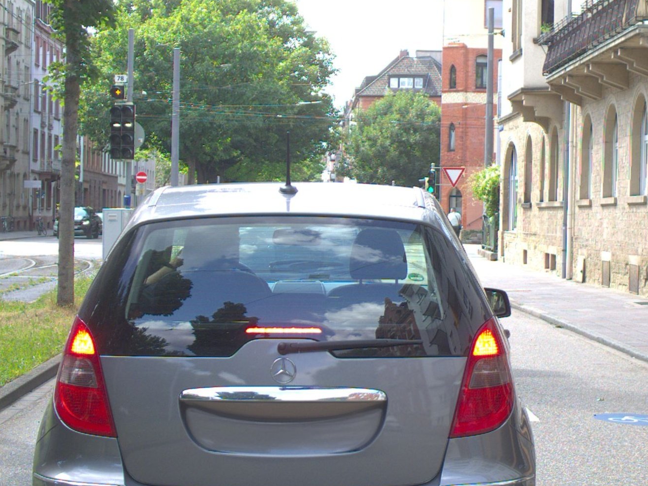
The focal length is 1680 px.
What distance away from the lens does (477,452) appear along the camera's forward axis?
554 cm

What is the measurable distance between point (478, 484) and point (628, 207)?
2890 cm

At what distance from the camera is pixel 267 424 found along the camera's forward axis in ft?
18.4

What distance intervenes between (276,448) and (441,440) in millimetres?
541

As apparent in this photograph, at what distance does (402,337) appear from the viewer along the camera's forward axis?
6.03 m

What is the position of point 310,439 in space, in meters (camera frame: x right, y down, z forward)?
(-0.04, 0.64, 5.53)

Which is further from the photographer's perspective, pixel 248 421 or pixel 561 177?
pixel 561 177

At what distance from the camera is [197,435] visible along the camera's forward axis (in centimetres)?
554

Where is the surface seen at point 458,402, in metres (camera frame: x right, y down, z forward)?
(0.45, 0.53, 5.59)

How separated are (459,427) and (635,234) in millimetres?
28181

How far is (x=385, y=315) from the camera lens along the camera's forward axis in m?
5.76

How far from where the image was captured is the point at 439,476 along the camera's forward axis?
554cm

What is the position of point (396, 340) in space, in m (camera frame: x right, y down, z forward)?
(0.25, 0.33, 5.74)

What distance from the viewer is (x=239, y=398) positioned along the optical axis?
5492mm

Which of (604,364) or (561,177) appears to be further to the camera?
(561,177)

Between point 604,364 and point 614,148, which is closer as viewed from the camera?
point 604,364

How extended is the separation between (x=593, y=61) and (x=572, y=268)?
28.6 ft

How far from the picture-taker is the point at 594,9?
38.6 meters

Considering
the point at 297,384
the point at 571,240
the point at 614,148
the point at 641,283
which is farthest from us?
the point at 571,240

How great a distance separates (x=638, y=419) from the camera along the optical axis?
500 inches

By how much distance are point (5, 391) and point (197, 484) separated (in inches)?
303

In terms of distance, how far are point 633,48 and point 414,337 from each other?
962 inches

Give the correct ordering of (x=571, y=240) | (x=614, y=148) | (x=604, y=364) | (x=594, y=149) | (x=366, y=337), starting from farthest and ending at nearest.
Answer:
1. (x=571, y=240)
2. (x=594, y=149)
3. (x=614, y=148)
4. (x=604, y=364)
5. (x=366, y=337)
